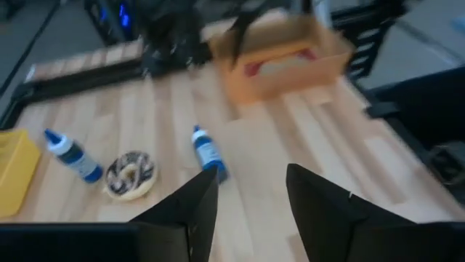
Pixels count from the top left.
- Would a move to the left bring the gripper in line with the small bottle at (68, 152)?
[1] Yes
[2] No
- 1
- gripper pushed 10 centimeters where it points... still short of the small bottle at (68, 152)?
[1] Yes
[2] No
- 1
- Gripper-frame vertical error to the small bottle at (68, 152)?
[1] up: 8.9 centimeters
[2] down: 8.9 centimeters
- 2
